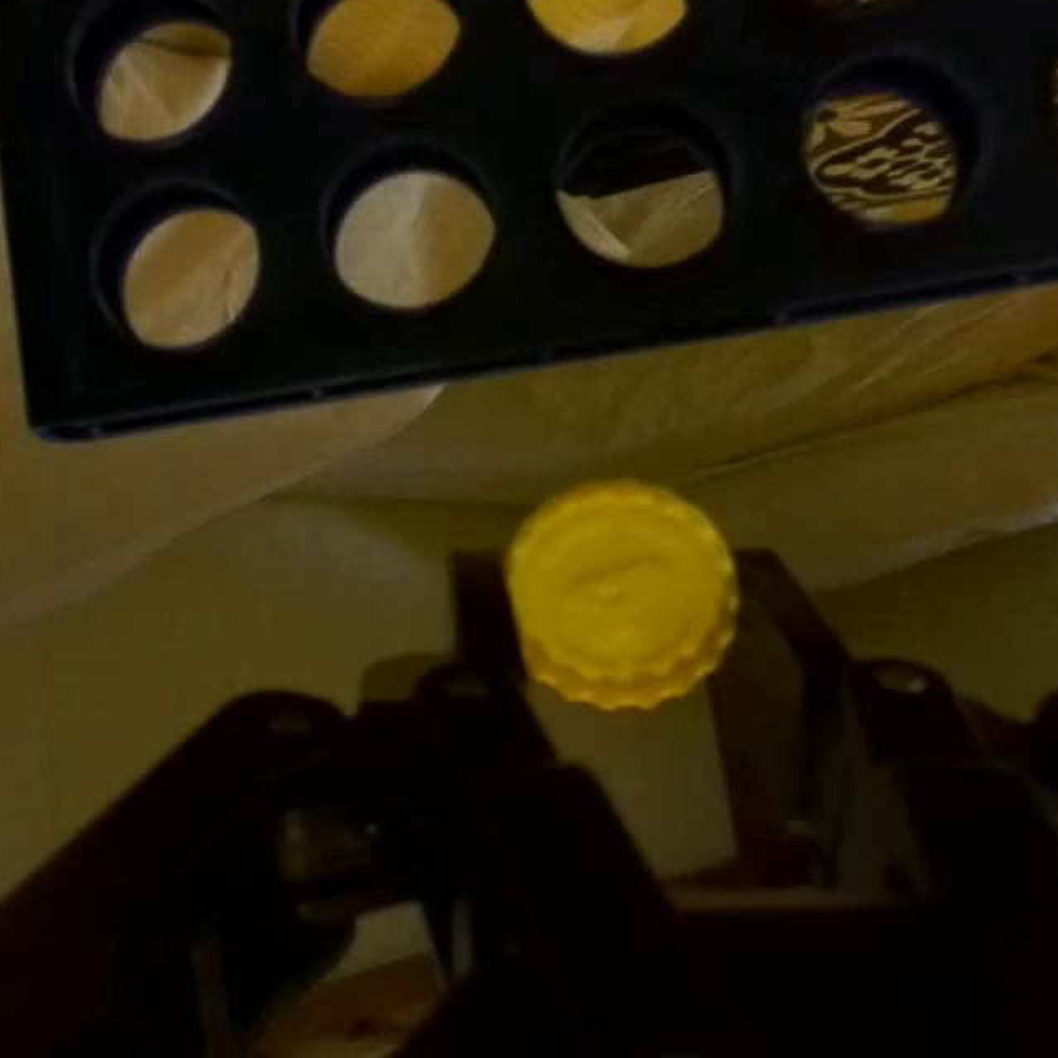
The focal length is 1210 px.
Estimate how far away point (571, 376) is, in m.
1.18
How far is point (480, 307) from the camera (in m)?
0.17
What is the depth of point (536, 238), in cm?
17.4
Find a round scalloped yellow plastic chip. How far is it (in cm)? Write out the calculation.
Position in the image: (620, 561)
Endpoints: (601, 483), (648, 707)
Size in pixels = √((648 − 601)² + (707 − 483)²) = 229 px
Actual size ≈ 3.0 cm
Depth = focal length × actual size ÷ size in pixels = 1210 × 3.0 ÷ 229 = 15.9 cm
